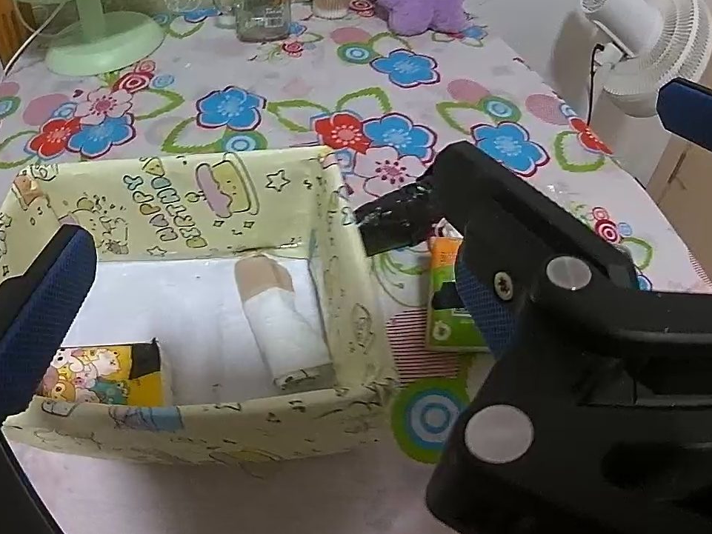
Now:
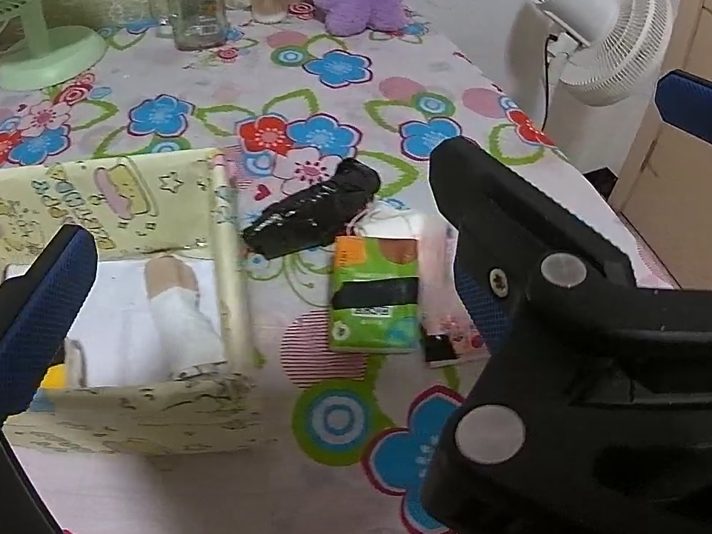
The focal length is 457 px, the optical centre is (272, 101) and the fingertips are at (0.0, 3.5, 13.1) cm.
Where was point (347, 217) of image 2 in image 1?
[436, 218]
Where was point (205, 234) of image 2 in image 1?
[303, 233]
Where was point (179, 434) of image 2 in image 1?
[299, 441]
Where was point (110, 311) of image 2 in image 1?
[197, 313]
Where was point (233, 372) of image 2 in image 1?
[384, 377]
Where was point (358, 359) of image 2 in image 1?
[453, 358]
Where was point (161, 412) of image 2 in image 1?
[303, 422]
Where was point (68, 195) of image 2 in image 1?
[163, 192]
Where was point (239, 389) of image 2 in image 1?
[389, 394]
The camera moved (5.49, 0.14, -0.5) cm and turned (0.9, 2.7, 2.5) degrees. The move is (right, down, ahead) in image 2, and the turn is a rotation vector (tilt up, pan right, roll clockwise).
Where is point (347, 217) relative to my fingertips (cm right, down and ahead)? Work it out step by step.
Match in image 1: (436, 218)
Lens distortion: too large to triangulate
Depth ≈ 32.2 cm
Right of the camera ≈ 5.5 cm
Down from the camera ≈ 8.4 cm
From the fingertips = (right, down, depth) - fingertips = (5.5, 8.4, 32.2) - (0.0, 3.5, 13.1) = (5.5, 4.9, 19.1) cm
Between the fingers? no
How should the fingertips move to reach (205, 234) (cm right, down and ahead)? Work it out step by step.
Match in image 1: (303, 233)
Lens distortion: small
Without the rotation = (303, 233) rotated by (-0.9, -2.7, -2.5) degrees = (287, 239)
Parallax in x = 287 - 205 = 82 px
Pixels from centre = 287 - 272 = 15 px
Depth = (focal length × move right - pixels from centre × move ahead) / parallax = (457 × 5.49 - 15 × (-0.5)) / 82 = (2508.93 - (-7.5)) / 82 = 2516.43 / 82 = 30.7 cm
Right of the camera ≈ -4.7 cm
Down from the camera ≈ 9.2 cm
From the fingertips = (right, down, depth) - fingertips = (-4.7, 9.2, 30.7) - (0.0, 3.5, 13.1) = (-4.7, 5.7, 17.6) cm
Between the fingers? no
